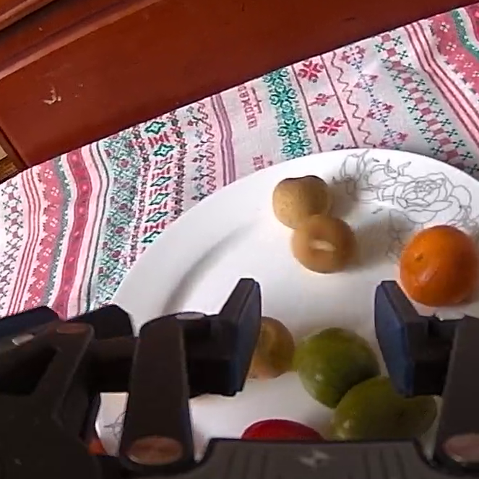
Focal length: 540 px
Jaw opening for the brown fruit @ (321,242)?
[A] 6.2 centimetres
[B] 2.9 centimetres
B
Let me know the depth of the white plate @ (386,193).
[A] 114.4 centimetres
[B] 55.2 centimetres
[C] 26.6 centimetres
C
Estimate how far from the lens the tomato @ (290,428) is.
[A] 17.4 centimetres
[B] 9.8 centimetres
A
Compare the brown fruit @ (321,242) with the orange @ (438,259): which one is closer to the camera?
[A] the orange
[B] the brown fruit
A
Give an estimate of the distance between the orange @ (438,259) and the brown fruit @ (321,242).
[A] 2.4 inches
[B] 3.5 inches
A
